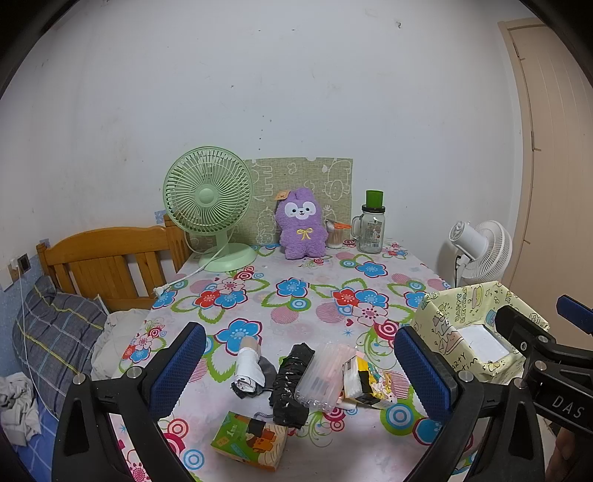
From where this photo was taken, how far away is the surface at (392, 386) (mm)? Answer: around 256mm
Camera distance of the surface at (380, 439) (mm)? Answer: around 187mm
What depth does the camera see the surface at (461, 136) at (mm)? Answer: around 671mm
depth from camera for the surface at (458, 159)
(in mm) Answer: around 714mm
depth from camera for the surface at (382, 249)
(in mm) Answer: around 697mm
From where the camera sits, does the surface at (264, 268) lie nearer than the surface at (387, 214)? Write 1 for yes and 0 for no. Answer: 1
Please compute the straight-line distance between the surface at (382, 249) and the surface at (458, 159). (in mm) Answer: around 549mm
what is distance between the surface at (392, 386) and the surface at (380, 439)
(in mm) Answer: around 84mm
